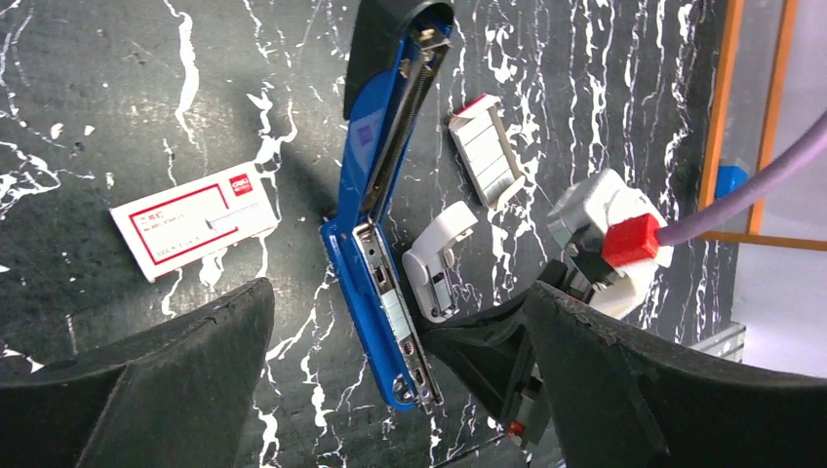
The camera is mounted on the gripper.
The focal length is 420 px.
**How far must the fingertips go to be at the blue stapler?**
approx. 8.2 cm

